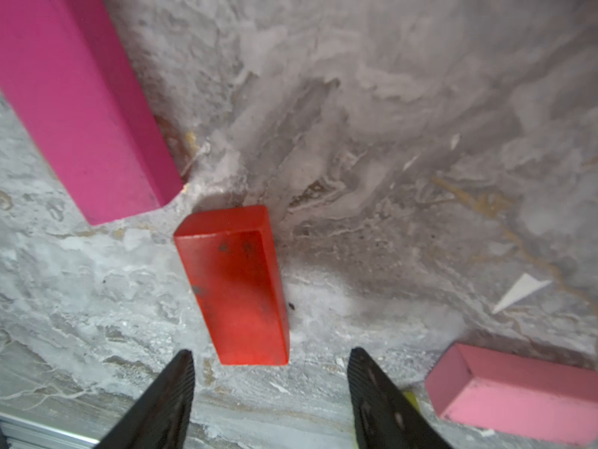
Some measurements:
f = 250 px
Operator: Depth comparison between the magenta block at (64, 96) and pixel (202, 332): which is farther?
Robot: Pixel (202, 332)
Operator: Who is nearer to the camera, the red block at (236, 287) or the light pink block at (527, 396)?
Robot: The red block
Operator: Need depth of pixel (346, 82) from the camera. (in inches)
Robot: 2.6 inches
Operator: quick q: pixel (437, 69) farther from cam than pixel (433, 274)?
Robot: No
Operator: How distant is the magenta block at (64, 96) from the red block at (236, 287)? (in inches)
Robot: 2.6 inches
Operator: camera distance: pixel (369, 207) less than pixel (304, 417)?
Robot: Yes
